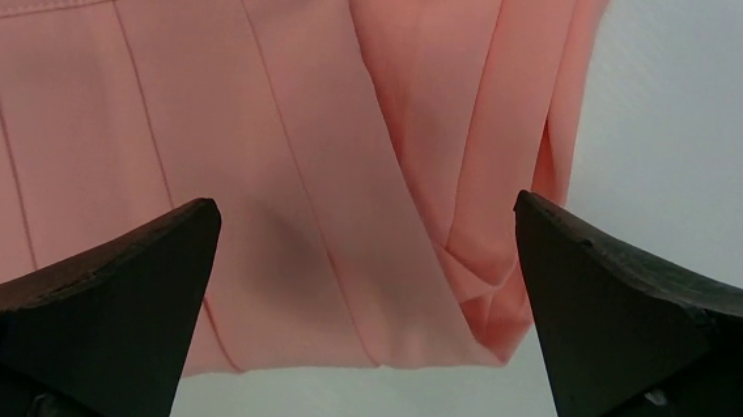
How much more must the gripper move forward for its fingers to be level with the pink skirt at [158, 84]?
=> about 2.1 inches
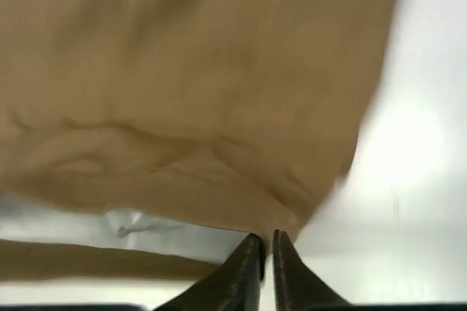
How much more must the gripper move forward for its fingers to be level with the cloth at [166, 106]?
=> about 5.4 inches
